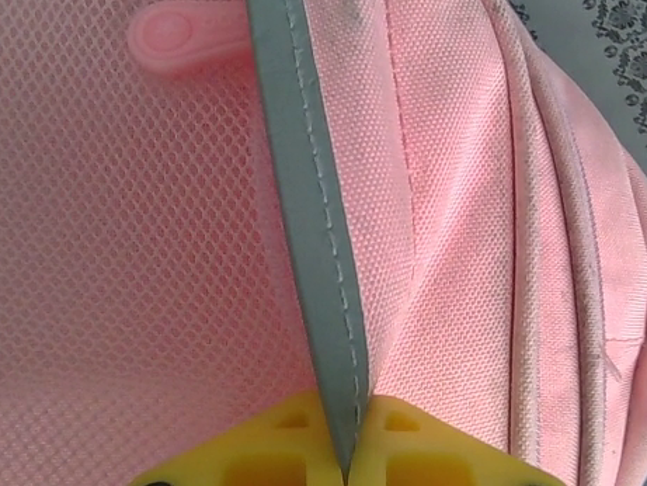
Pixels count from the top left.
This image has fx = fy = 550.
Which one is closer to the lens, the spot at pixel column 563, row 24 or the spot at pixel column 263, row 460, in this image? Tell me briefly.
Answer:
Should be the spot at pixel column 263, row 460.
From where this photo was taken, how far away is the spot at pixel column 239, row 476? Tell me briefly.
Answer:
Estimated at 7.3cm.
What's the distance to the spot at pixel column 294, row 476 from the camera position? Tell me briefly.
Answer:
About 7.3cm.
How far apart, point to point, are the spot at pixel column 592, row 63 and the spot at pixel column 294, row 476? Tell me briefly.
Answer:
roughly 67.5cm
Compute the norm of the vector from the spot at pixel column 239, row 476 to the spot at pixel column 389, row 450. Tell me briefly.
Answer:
Around 2.0cm.
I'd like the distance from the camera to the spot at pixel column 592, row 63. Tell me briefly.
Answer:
Looks like 62.0cm.
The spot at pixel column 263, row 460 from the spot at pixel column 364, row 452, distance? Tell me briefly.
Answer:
I'd say 1.3cm.
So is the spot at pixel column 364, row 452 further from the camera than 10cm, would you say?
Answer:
Nope
